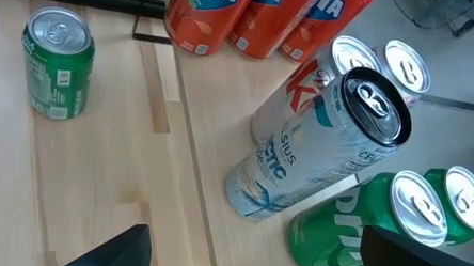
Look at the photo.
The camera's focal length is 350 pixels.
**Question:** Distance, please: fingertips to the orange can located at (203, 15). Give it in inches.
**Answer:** 10 in away.

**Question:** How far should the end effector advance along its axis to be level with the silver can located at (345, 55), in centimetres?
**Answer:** Approximately 19 cm.

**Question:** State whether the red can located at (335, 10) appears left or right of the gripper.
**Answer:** Going by the photo, right.

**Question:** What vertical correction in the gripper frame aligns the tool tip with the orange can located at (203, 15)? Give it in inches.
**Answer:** The gripper should go 3 in up.

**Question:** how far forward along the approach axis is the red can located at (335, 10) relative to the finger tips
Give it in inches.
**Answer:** Approx. 12 in.

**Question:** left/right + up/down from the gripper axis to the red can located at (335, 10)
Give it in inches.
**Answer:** It's 4 in right and 4 in up.

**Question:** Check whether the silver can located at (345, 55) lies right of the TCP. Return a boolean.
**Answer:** true

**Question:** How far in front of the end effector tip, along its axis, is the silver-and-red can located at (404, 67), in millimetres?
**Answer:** Around 220 mm to go.

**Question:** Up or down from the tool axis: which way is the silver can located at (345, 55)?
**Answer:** It's up in the gripper's frame.

